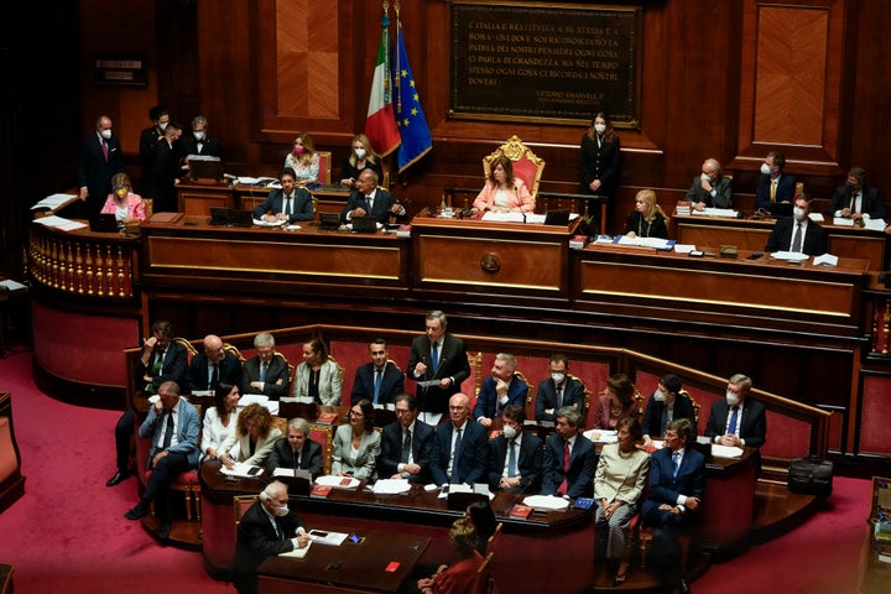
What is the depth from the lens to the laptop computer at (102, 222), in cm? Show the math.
Edge pixels: (89, 223), (118, 223)
Physical size across the line of sight ~ 23.7 cm
Size in the image = 118 - 89 = 29 px
Focal length ~ 1490 px
Distance = focal length * physical size / size in the image = 1490 * 23.7 / 29 = 1217.7 cm
